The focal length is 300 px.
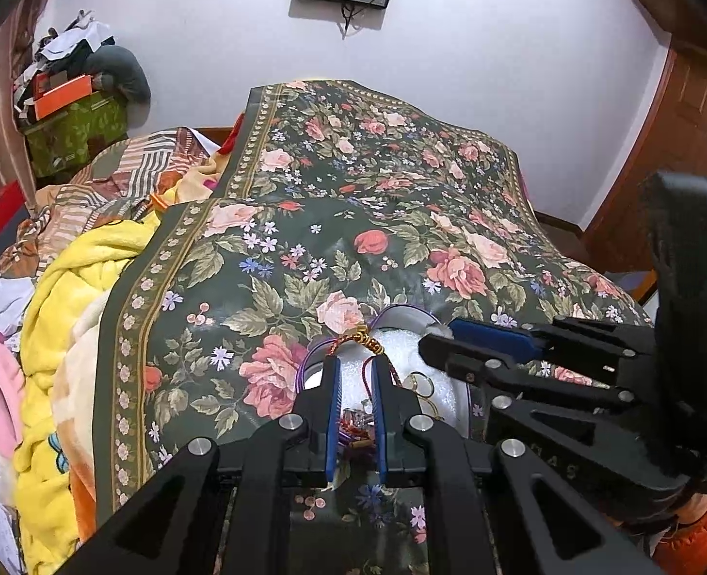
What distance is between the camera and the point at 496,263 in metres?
0.277

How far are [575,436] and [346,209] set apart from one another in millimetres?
252

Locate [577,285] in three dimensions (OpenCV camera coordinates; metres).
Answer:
(0.273, -0.003, 0.290)

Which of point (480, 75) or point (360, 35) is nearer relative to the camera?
point (360, 35)

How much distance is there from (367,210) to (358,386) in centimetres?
19.2

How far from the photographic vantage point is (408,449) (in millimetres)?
71

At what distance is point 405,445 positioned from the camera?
7.2cm

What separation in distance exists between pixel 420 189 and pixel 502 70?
1.348 meters

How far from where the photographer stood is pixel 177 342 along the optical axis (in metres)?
0.162

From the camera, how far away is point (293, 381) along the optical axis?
168mm

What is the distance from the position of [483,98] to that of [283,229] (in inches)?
60.19

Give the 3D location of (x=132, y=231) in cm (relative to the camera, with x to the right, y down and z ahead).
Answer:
(-27.4, -7.0, 28.9)

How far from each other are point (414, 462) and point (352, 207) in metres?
0.247

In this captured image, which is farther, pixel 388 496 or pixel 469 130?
pixel 469 130

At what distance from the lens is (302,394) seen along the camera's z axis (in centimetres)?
9.5

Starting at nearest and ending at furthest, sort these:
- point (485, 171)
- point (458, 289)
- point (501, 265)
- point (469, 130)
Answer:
point (458, 289) < point (501, 265) < point (485, 171) < point (469, 130)

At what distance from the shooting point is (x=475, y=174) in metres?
0.649

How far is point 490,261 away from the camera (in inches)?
10.92

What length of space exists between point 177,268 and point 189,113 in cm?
144.5

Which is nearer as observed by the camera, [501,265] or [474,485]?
[474,485]

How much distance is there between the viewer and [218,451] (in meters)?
0.066

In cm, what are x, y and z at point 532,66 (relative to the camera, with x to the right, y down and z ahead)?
(93.7, -117.6, 103.4)

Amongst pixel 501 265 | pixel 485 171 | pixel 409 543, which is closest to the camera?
pixel 409 543
